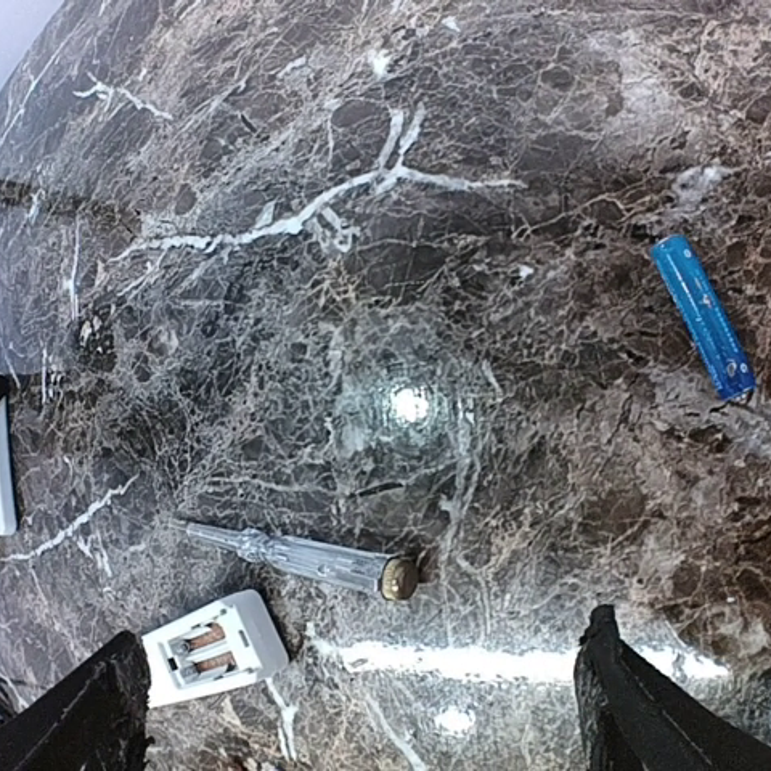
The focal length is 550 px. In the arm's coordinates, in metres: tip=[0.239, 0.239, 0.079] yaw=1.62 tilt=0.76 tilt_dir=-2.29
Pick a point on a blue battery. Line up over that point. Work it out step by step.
Blue battery: at (675, 257)
Where the gripper would land: (498, 573)
Gap right in the picture ≈ 0.053 m
Gap up in the picture ≈ 0.083 m
Picture right, in the arm's axes = (cos(yaw), sin(yaw)) = (cos(1.62), sin(1.62)) = (-0.049, 0.999)
Picture up, in the arm's axes = (-sin(yaw), cos(yaw)) = (-0.999, -0.049)
Move = gap right * picture right + gap up * picture up = 0.053 * (-0.049, 0.999) + 0.083 * (-0.999, -0.049) = (-0.086, 0.049) m
Goal = tip + move = (0.239, 0.239) + (-0.086, 0.049) = (0.153, 0.288) m
Length of the move = sqrt((-0.086)^2 + 0.049^2) = 0.099 m
Lined up before the move (within 0.02 m)? 0.099 >= 0.02, so no
